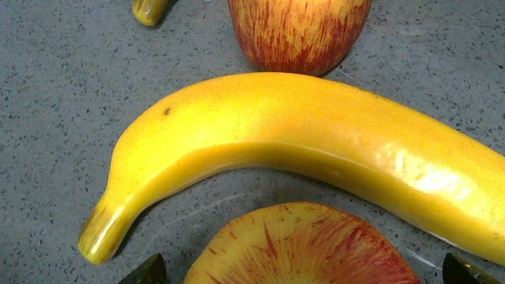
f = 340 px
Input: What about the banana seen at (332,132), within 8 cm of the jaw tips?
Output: Yes
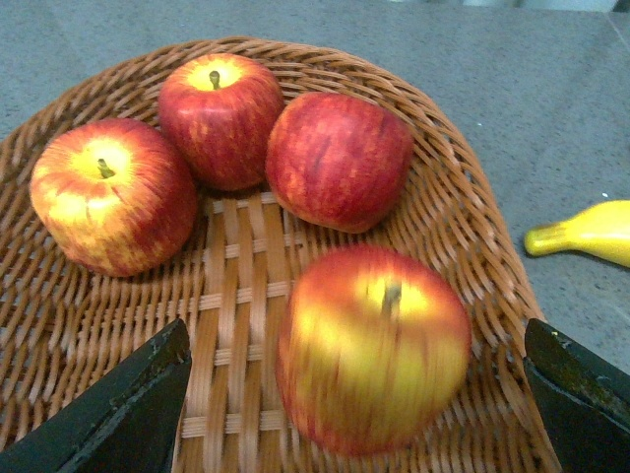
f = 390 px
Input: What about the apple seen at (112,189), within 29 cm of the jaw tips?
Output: Yes
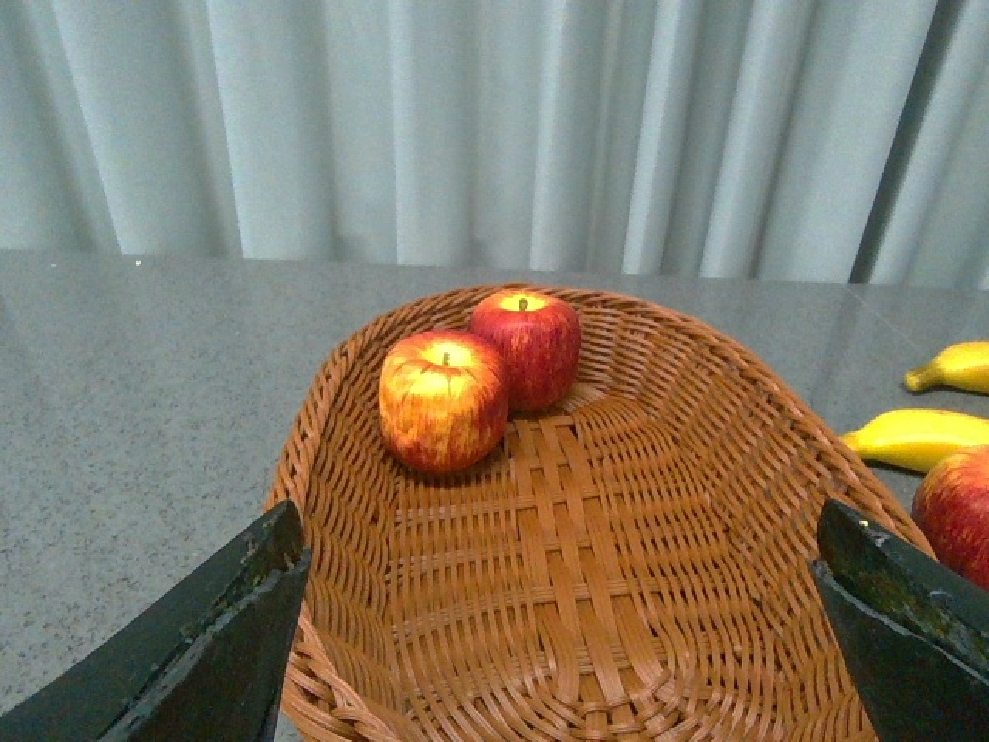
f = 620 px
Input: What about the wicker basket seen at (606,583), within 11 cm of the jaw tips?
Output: No
